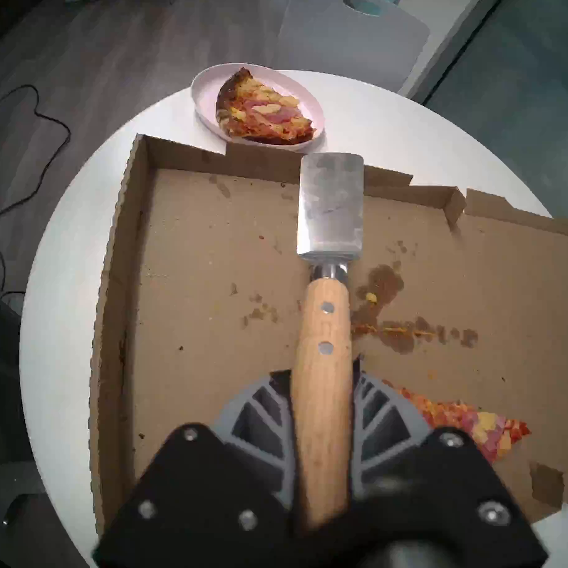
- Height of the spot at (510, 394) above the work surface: 0.0 cm
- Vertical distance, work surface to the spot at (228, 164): 1.5 cm
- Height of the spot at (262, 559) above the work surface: 20.7 cm
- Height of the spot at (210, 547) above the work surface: 20.3 cm
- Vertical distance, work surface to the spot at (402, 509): 21.0 cm
